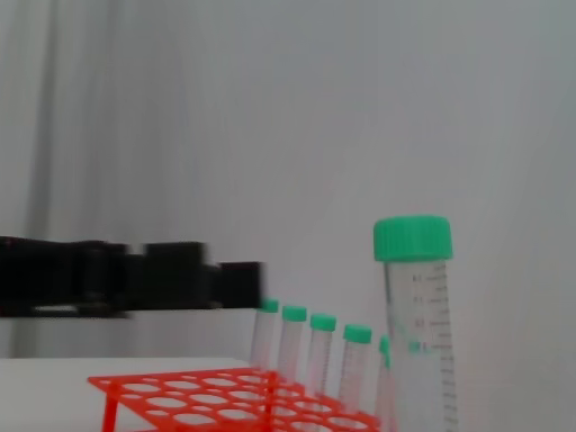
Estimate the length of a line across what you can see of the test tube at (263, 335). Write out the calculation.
Physical size ≈ 5.5 cm
Edges: (258, 366), (269, 299)
Apparent size = √((269 - 258)² + (366 - 299)²) = 68 px
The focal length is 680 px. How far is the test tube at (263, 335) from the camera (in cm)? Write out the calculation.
Depth = focal length · physical size / apparent size = 680 · 5.5 / 68 = 55.0 cm
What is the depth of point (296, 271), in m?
0.772
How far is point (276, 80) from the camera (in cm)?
83.5
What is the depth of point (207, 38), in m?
0.976
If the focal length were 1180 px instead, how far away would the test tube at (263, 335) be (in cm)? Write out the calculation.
Depth = focal length · physical size / apparent size = 1180 · 5.5 / 68 = 95.4 cm
